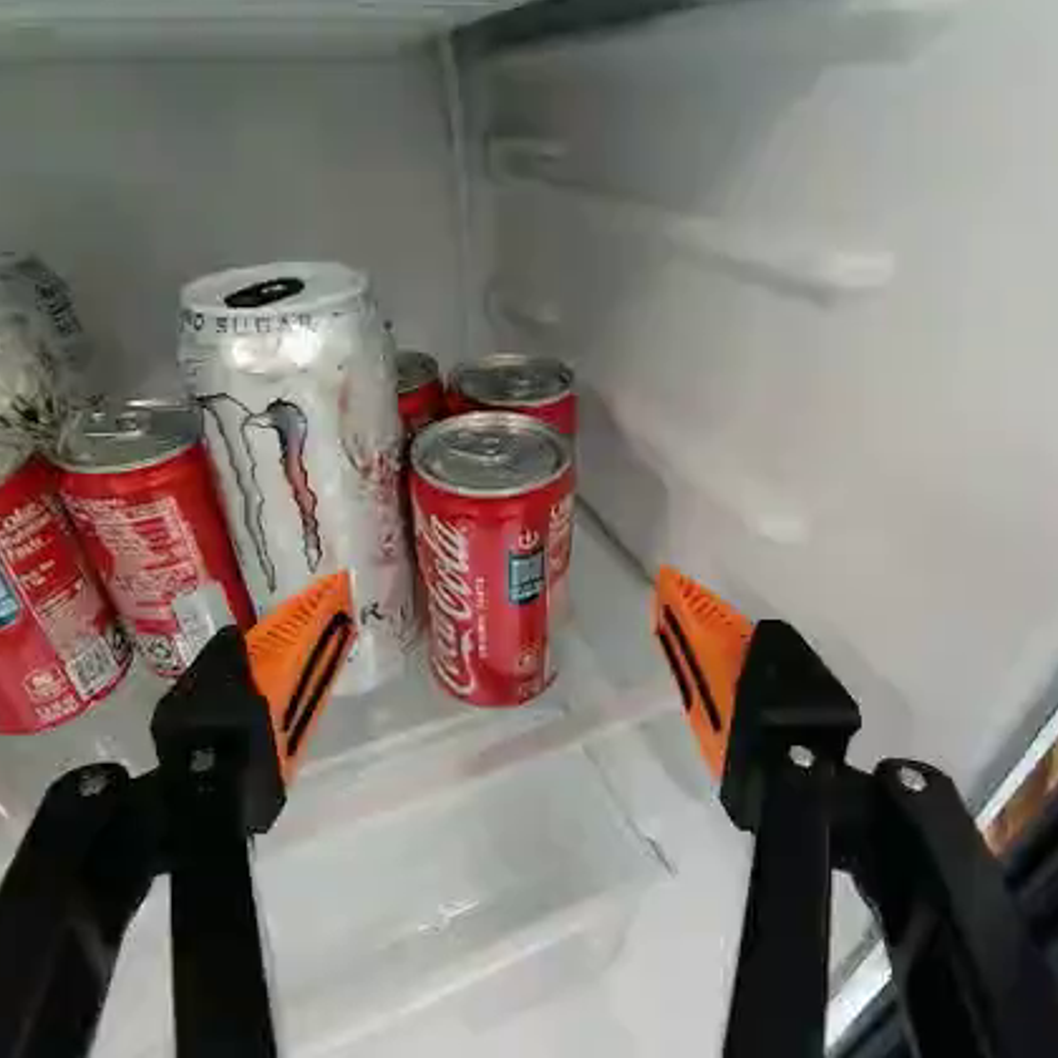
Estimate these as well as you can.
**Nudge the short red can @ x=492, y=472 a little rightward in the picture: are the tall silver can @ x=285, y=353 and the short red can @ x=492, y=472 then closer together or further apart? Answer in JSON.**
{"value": "further apart"}

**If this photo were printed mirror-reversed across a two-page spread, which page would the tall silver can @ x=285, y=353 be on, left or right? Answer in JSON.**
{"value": "right"}

